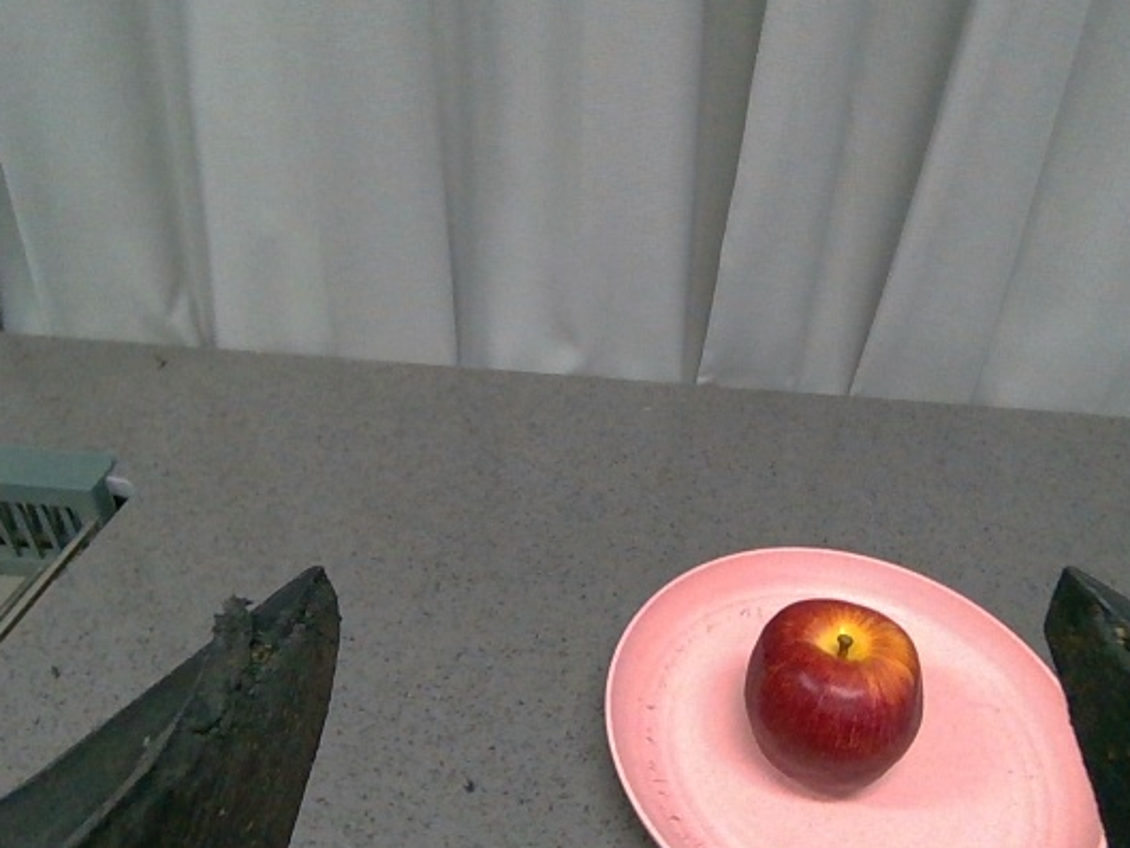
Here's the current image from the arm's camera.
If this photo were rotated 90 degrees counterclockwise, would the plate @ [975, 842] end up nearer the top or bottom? Top.
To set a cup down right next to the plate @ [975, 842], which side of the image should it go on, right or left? Right.
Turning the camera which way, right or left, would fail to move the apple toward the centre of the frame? Left.
